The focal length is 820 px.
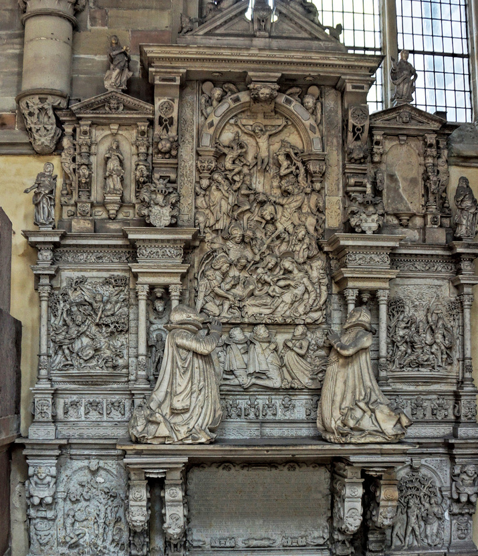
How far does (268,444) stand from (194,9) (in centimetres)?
507

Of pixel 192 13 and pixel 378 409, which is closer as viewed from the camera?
pixel 378 409

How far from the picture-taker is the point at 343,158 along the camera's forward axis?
29.5 feet

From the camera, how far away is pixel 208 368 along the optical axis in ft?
26.5

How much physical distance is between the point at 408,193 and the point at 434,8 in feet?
9.38

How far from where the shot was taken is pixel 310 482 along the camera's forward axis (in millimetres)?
8470

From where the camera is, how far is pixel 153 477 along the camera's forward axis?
25.7 feet

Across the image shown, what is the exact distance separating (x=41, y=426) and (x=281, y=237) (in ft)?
10.4

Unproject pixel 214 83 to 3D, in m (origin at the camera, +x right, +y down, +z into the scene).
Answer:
(-0.27, -2.14, 8.99)

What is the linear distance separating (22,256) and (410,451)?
4561mm

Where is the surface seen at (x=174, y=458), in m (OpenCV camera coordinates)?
(-0.60, 1.68, 7.70)

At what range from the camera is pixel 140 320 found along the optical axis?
8.39 metres

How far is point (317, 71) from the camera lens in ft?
28.9

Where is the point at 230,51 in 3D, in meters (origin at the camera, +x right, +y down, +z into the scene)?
(-0.09, -2.38, 8.60)

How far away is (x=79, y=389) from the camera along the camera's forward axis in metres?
8.44

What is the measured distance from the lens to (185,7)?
9.51 m

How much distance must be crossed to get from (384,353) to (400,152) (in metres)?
2.29

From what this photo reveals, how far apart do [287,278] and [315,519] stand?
251cm

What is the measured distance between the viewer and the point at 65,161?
8796mm
